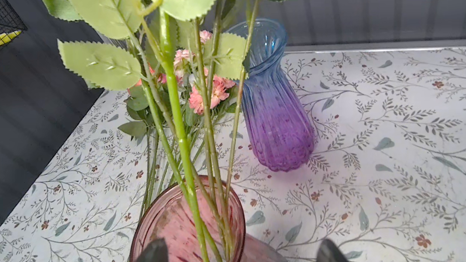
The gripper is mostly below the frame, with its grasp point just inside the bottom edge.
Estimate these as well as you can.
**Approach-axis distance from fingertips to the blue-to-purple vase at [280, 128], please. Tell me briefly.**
Around 0.276 metres forward.

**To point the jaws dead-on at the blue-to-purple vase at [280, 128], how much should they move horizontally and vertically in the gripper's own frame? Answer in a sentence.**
Shift 0.059 metres right and 0.138 metres down.

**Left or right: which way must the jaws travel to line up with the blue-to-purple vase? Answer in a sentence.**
I'm going with right.

